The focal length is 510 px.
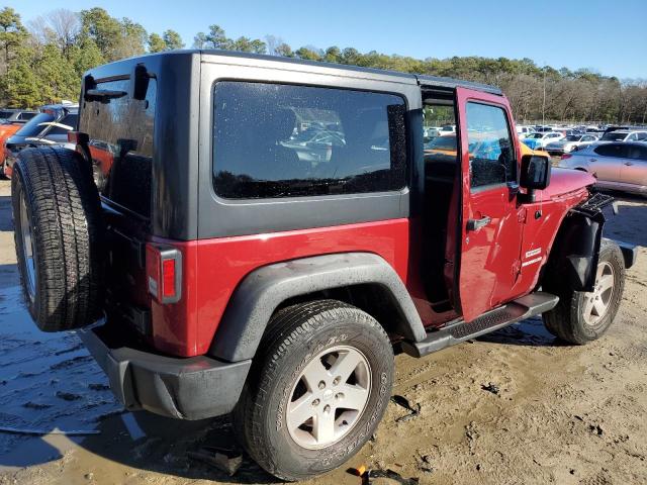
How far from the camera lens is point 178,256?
2.10 m

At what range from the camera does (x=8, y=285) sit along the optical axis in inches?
207

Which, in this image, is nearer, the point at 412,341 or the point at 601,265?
the point at 412,341

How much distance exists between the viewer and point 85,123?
3301 mm

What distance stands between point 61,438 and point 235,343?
143 cm

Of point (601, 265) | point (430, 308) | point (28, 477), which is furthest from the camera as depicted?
point (601, 265)

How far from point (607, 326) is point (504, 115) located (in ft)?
7.31

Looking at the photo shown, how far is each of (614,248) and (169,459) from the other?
3.84 metres

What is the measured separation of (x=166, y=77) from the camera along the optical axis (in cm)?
212

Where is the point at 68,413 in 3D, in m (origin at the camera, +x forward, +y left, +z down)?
(3.08, 1.55, 1.04)

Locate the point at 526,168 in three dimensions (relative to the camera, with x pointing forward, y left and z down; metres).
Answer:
(3.44, -1.38, -0.51)

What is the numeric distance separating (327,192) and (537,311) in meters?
2.07

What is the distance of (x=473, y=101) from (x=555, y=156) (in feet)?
93.6

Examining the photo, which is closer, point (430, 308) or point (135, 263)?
point (135, 263)

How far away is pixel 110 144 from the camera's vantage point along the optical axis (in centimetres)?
275

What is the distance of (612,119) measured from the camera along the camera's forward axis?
75.8 m

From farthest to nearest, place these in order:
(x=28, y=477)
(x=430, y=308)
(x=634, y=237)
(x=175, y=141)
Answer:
(x=634, y=237)
(x=430, y=308)
(x=28, y=477)
(x=175, y=141)

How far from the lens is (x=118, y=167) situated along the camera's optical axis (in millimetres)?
2646

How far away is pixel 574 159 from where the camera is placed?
14.0 m

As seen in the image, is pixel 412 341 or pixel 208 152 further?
pixel 412 341

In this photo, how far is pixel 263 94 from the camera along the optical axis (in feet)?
7.49

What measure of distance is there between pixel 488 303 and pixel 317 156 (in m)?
1.68

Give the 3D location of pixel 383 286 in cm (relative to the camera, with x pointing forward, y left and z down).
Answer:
(269, -32, 23)
